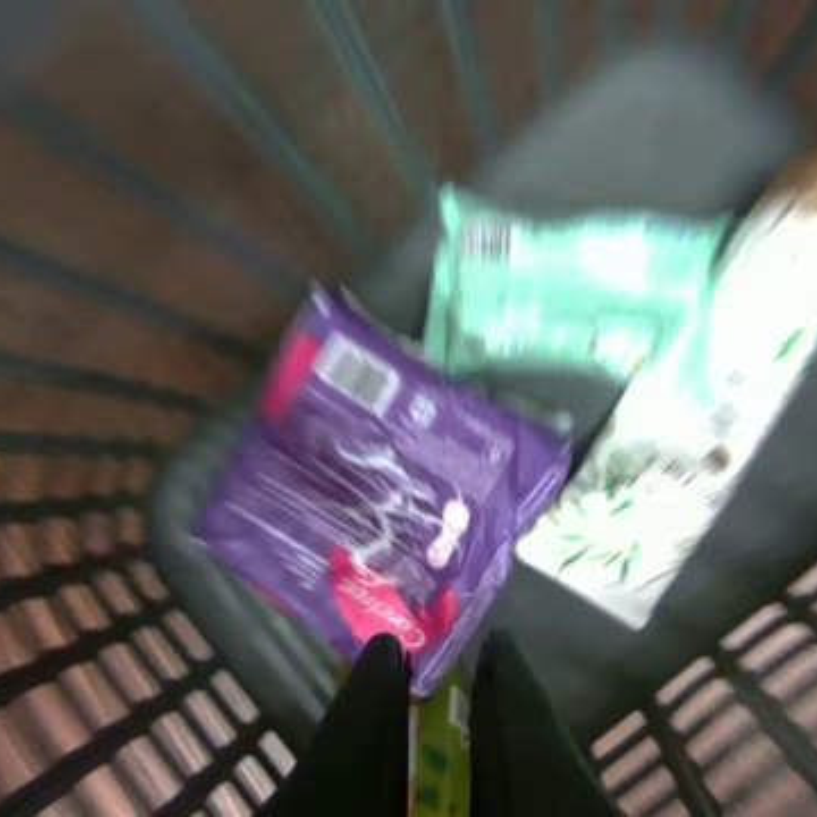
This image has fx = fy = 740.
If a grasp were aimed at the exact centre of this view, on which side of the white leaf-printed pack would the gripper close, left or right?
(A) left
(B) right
A
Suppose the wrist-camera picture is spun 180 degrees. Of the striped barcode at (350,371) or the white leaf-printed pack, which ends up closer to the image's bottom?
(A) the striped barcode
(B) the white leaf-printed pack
A
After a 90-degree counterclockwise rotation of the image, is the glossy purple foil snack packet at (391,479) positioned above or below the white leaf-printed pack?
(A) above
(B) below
B
